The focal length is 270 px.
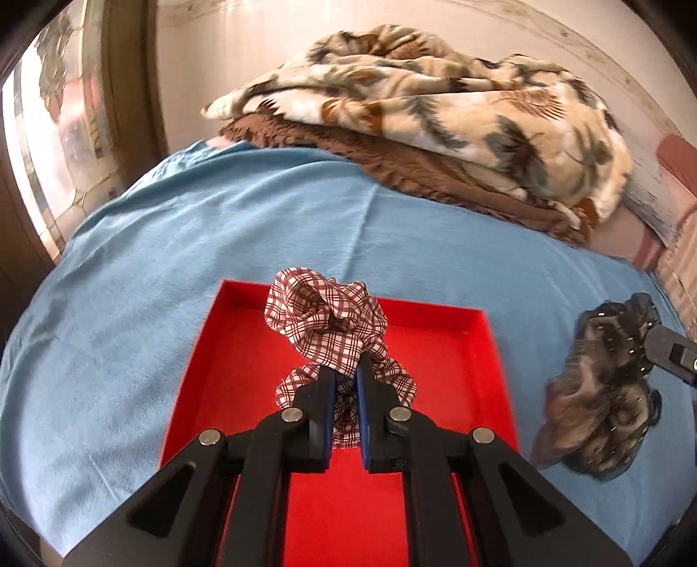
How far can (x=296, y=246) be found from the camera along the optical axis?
30.7 centimetres

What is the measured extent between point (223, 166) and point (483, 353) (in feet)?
1.55

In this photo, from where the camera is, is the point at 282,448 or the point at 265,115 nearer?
the point at 282,448

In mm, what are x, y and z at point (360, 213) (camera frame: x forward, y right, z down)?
(369, 19, -112)

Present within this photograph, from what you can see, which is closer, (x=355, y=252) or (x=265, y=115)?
(x=355, y=252)

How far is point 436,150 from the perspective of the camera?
0.38m

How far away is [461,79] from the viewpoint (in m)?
0.35

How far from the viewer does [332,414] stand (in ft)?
0.27

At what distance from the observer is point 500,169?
0.36 meters

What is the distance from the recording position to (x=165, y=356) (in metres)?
0.19

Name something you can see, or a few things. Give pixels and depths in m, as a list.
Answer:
- plaid scrunchie [324,319]: 0.115 m
- red tray [435,349]: 0.228 m
- blue bedsheet [131,284]: 0.238 m

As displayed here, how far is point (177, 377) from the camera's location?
0.592ft

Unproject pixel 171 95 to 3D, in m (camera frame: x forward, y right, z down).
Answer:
(0.606, -0.628, -0.707)

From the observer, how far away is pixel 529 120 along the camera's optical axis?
311 millimetres

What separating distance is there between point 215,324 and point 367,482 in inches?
6.67

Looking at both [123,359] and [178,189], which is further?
[178,189]

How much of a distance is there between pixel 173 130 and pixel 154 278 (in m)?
0.86
